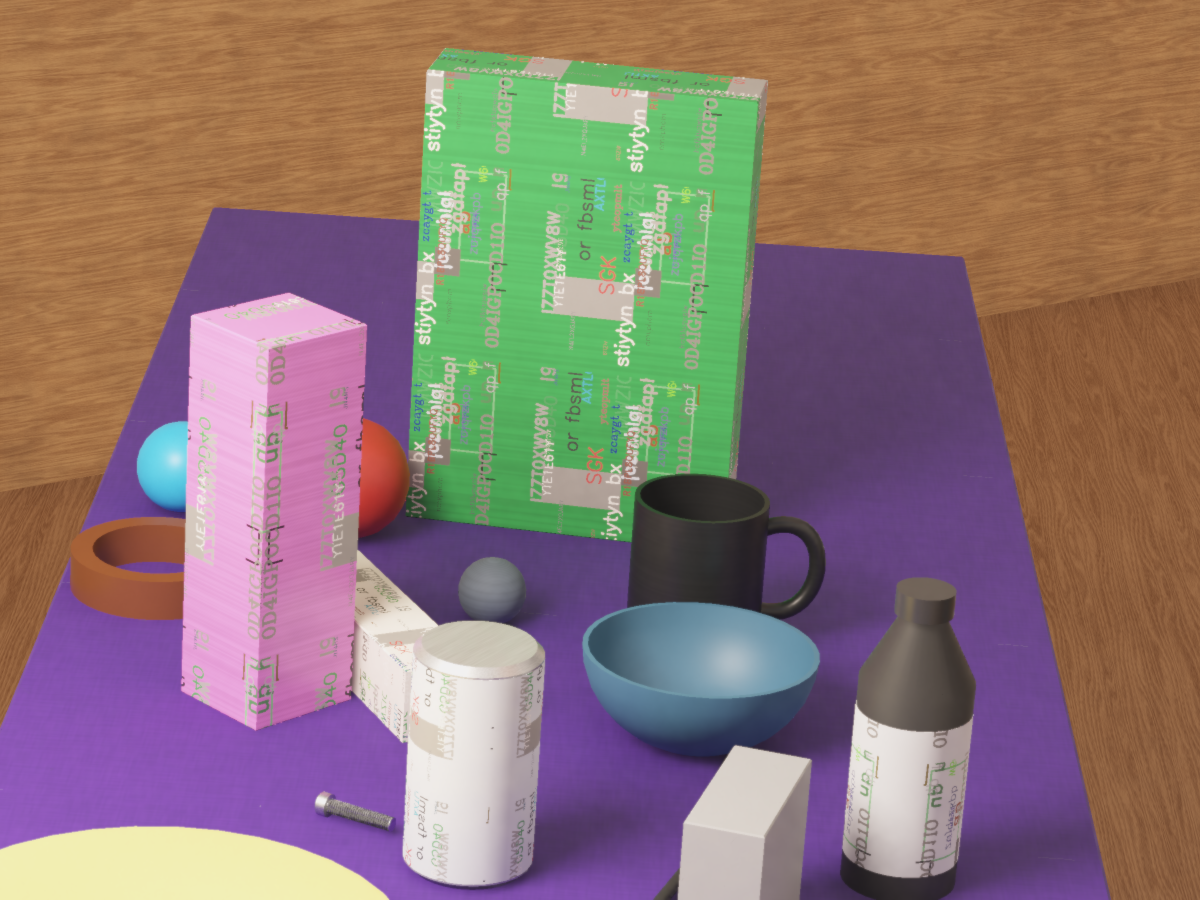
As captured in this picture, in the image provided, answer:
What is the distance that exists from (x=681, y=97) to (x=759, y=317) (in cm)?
55.1

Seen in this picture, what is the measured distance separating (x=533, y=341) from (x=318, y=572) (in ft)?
1.022

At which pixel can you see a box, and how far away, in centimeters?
[272,508], 200.4 centimeters

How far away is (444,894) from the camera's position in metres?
1.880

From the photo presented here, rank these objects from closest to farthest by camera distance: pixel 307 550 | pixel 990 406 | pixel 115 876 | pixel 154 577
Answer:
pixel 115 876, pixel 307 550, pixel 154 577, pixel 990 406

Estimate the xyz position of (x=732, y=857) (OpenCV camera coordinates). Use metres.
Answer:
(0.063, 0.194, 1.790)

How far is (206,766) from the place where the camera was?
200.1cm

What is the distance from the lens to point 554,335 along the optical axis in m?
2.298

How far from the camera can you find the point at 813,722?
82.76 inches

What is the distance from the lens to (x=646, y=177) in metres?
2.255

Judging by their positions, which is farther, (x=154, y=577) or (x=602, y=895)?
(x=154, y=577)

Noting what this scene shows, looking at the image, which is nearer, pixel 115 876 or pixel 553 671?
pixel 115 876

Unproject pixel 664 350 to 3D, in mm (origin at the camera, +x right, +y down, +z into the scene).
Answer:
(39, -61, 2290)

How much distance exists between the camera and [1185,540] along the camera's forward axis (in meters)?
4.748

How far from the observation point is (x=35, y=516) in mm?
4582

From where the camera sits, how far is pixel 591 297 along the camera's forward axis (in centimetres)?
228.6

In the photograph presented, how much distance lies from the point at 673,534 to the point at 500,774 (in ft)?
0.998

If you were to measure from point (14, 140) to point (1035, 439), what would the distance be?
145.0 cm
